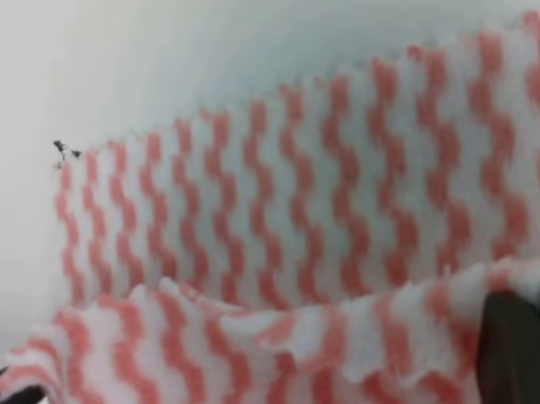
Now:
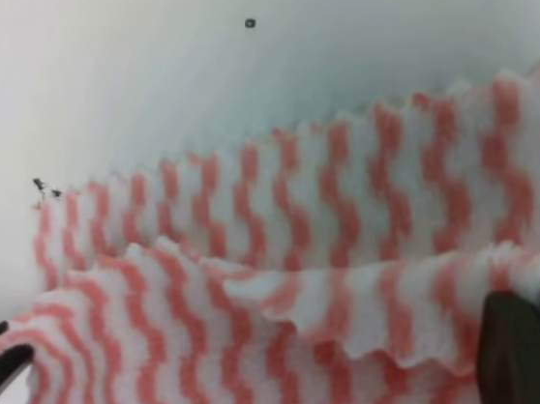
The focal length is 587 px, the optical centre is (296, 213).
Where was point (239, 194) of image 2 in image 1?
[248, 147]
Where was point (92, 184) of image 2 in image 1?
[110, 143]
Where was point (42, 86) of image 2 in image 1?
[63, 55]
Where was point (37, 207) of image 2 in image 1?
[58, 167]
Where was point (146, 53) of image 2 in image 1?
[162, 22]
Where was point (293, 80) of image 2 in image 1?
[299, 43]
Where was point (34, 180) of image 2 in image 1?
[54, 142]
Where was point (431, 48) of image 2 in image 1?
[425, 10]
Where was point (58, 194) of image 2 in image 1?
[78, 154]
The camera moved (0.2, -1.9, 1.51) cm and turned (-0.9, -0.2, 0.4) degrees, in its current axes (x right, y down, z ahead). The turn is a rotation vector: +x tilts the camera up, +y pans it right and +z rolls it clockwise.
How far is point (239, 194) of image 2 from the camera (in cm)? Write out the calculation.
Same point in image 1: (248, 147)
Lens distortion: small
Corrected for the turn = (248, 147) rotated by (0.9, 0.2, -0.4) degrees = (249, 138)
Disparity in y = 138 - 194 = -56 px
Pixels from centre = 138 - 213 = -75 px
Depth = (focal length * move down - pixels from centre * move ahead) / disparity = (587 * (-1.9) - (-75) * 1.51) / (-56) = (-1115.3 - (-113.25)) / (-56) = -1002.05 / (-56) = 17.9 cm
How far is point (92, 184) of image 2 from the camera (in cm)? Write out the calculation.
Same point in image 1: (110, 143)
Lens distortion: small
Corrected for the turn = (110, 143) rotated by (0.9, 0.2, -0.4) degrees = (111, 135)
Disparity in y = 135 - 184 = -49 px
Pixels from centre = 135 - 213 = -78 px
Depth = (focal length * move down - pixels from centre * move ahead) / disparity = (587 * (-1.9) - (-78) * 1.51) / (-49) = (-1115.3 - (-117.78)) / (-49) = -997.52 / (-49) = 20.4 cm
